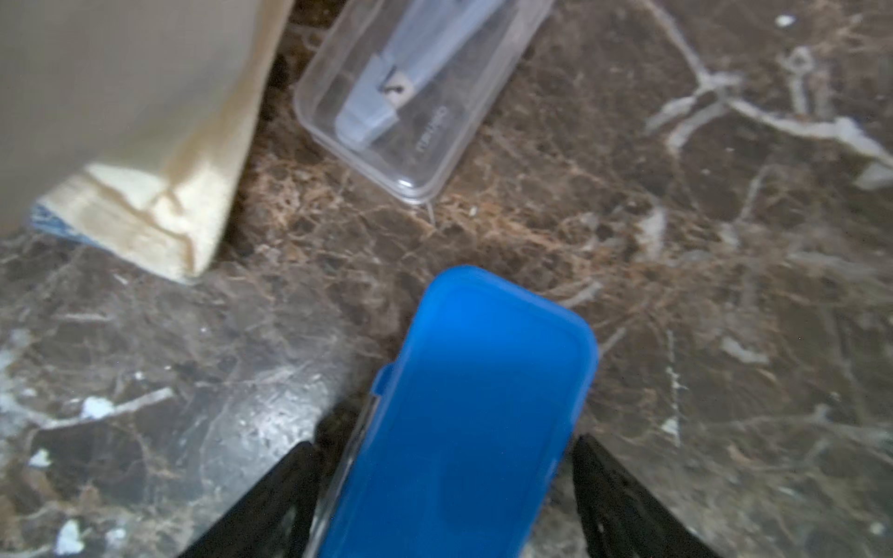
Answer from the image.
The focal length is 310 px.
Q1. How do I reposition the tool tip sideways and up or down so it's aimed at the case at <404, 78>?
A1. left 0.012 metres, up 0.095 metres

Q2. How far forward must the end effector still travel before its fingertips come level with the case at <404, 78>?
A2. around 0.040 metres

